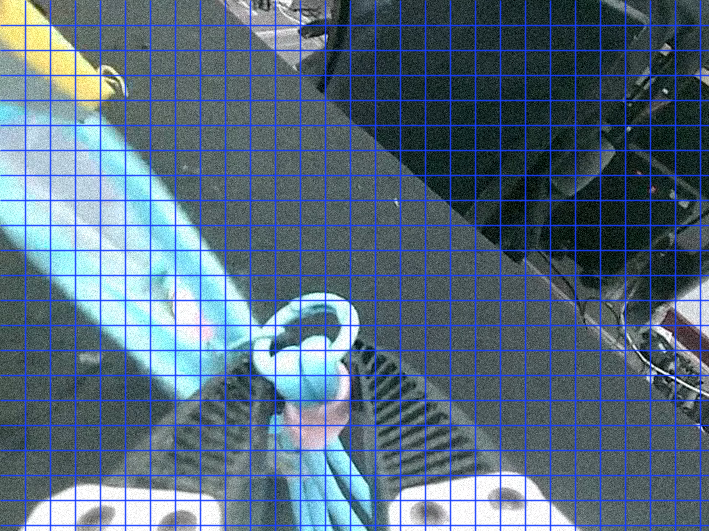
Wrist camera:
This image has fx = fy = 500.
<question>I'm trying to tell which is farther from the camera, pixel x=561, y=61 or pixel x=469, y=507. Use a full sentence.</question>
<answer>In terms of distance to the camera, between pixel x=561, y=61 and pixel x=469, y=507 the larger belongs to pixel x=561, y=61.</answer>
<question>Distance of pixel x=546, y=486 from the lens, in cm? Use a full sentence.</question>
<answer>Relative to the camera, pixel x=546, y=486 sits at a depth of 33.5 centimeters.</answer>
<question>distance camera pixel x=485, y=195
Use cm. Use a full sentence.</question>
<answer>In this image, the depth of pixel x=485, y=195 is roughly 75.9 centimeters.</answer>
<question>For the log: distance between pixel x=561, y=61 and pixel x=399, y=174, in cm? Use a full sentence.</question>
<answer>The real-world distance between pixel x=561, y=61 and pixel x=399, y=174 is approximately 31.0 centimeters.</answer>
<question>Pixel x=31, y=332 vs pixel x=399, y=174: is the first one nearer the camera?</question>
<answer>yep</answer>
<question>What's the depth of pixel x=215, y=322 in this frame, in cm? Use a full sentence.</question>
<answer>Seen from the camera, pixel x=215, y=322 lies at a depth of 15.3 centimeters.</answer>
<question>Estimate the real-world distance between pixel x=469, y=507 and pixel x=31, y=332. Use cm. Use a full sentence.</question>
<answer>The Euclidean distance from pixel x=469, y=507 to pixel x=31, y=332 measures 29.2 centimeters.</answer>
